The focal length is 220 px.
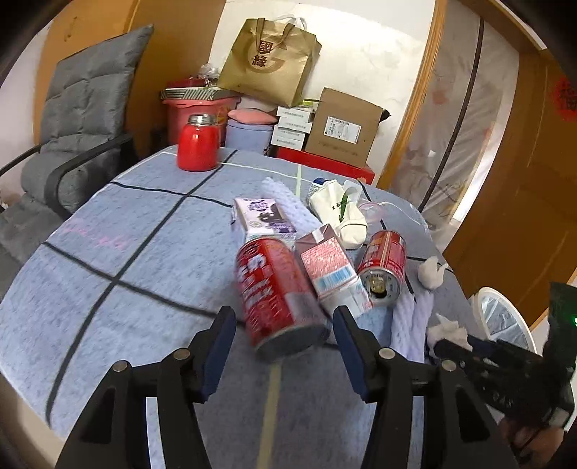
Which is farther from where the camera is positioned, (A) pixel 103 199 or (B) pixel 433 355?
(A) pixel 103 199

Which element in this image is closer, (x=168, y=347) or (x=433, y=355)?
(x=168, y=347)

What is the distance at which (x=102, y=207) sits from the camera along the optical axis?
0.22 metres

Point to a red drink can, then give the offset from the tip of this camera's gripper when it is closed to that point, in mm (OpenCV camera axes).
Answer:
(278, 296), offset (-5, -8, 3)

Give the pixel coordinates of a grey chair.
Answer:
[72, 119]

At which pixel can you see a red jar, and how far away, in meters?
(197, 144), 0.335 meters

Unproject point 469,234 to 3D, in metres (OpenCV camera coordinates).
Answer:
(1.238, -0.120, 1.112)

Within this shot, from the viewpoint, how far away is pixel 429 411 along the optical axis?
0.05m

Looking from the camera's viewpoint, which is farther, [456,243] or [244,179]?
[456,243]

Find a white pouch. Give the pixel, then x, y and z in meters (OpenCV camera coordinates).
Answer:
(339, 213), at (0.067, -0.049, 0.271)

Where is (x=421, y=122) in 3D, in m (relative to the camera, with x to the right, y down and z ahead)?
(0.781, -0.750, 0.944)

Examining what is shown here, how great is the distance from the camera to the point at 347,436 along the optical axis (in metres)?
0.11

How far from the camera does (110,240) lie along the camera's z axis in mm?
189

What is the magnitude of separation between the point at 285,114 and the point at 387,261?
71.0cm

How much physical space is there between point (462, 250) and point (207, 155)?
156.8cm

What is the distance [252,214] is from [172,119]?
71.8 cm

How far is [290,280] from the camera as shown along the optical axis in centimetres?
14.3

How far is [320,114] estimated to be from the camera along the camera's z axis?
681mm

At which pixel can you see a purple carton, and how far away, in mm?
(263, 217), 225 mm

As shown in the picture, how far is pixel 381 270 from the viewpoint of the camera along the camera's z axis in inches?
7.48

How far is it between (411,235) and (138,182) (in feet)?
1.58

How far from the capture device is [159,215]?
0.785 ft
